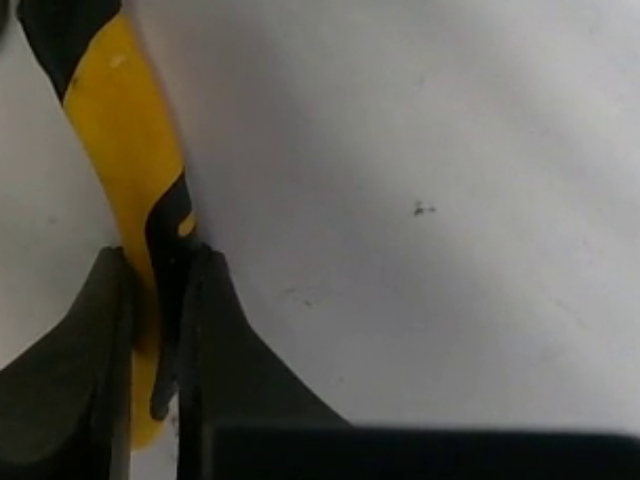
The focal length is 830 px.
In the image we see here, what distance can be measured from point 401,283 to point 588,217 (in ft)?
0.110

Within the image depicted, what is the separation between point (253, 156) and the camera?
0.451 feet

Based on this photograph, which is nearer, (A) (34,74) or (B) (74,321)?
(B) (74,321)

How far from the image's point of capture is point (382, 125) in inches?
5.34

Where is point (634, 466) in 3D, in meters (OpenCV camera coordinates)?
(0.012, 0.009, 0.036)

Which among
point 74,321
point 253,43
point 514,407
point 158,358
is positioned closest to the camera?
point 74,321

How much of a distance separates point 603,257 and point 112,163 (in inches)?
3.40

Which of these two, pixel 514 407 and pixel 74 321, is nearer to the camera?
pixel 74 321

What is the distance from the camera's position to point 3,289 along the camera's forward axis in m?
0.150

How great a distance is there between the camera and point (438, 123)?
0.136m

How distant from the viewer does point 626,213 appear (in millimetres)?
147

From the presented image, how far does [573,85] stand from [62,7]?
3.13 inches

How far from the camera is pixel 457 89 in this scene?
13.3 centimetres

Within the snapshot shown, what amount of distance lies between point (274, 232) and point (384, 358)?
0.035 meters

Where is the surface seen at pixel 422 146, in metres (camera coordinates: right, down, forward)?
(0.016, -0.016, 0.138)

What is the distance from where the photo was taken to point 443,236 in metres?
0.148

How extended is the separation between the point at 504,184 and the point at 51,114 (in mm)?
76

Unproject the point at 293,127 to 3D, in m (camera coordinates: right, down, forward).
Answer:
(-0.004, -0.019, 0.135)

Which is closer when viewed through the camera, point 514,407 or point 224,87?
point 224,87

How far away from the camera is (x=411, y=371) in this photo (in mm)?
164

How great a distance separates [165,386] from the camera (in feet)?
0.495

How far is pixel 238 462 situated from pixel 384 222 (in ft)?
0.367

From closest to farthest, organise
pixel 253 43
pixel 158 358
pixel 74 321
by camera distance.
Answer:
1. pixel 74 321
2. pixel 253 43
3. pixel 158 358
